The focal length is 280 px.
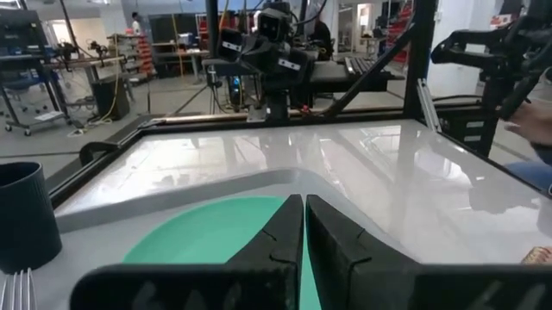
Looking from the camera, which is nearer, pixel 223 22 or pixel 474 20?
pixel 223 22

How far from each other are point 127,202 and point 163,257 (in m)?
0.119

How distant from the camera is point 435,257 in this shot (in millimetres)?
273

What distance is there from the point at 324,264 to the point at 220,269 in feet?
0.157

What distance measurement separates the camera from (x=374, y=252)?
6.2 centimetres

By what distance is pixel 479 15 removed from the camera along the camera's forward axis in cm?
272.0

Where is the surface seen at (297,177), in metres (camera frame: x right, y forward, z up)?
(0.029, 0.430, -0.031)

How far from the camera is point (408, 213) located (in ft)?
1.100

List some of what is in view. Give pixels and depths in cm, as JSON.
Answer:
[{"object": "plate", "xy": [215, 238], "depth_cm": 31.3}]

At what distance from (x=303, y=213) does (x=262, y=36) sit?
48.3cm

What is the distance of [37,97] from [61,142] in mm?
1500

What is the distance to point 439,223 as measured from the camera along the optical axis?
0.316 meters

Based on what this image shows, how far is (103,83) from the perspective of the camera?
3.349 meters

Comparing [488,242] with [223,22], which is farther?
[223,22]

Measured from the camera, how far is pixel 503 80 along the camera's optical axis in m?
0.689

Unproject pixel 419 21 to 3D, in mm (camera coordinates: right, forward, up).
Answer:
(315, 617, 306)

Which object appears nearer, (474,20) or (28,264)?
(28,264)

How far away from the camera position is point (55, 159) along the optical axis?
2330mm
